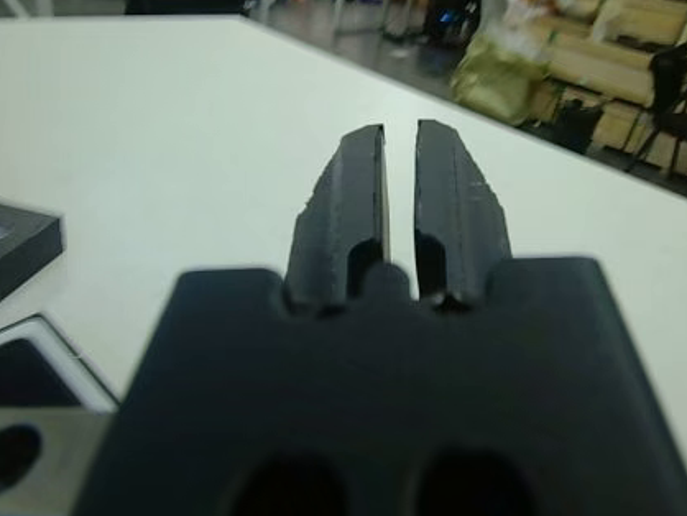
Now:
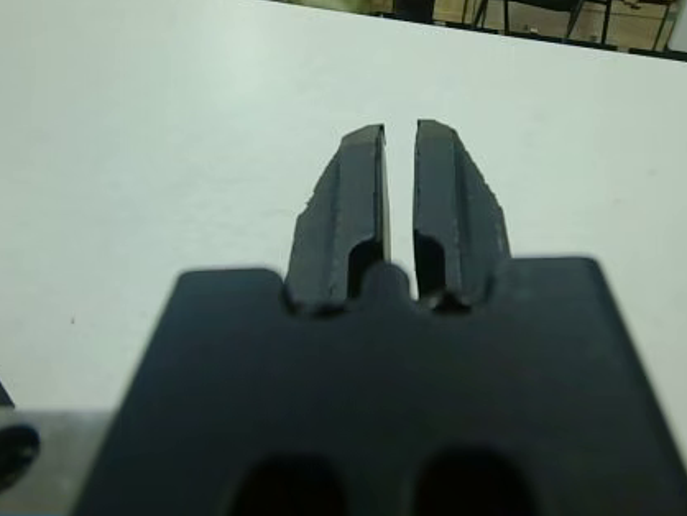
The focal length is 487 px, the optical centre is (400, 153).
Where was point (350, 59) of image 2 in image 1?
[521, 187]
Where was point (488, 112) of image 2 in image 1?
[665, 292]
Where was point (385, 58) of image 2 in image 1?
[556, 194]
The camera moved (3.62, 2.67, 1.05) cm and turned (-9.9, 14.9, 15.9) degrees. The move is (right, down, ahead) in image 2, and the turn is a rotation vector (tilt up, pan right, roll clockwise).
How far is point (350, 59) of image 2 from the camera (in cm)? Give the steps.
Match in image 1: (521, 187)
Lens distortion: small
Without the rotation = (521, 187) rotated by (9.9, -14.9, -15.9) degrees = (387, 87)
Parallax in x = 387 - 350 = 37 px
Pixels from centre = 387 - 400 = -13 px
Depth = (focal length * move right - pixels from centre * move ahead) / parallax = (487 * 3.62 - (-13) * 1.05) / 37 = (1762.94 - (-13.65)) / 37 = 1776.59 / 37 = 48.0 cm
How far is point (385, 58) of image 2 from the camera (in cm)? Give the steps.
Match in image 1: (556, 194)
Lens distortion: small
Without the rotation = (556, 194) rotated by (9.9, -14.9, -15.9) degrees = (420, 85)
Parallax in x = 420 - 385 = 35 px
Pixels from centre = 420 - 400 = 20 px
Depth = (focal length * move right - pixels from centre * move ahead) / parallax = (487 * 3.62 - 20 * 1.05) / 35 = (1762.94 - 21) / 35 = 1741.94 / 35 = 49.8 cm
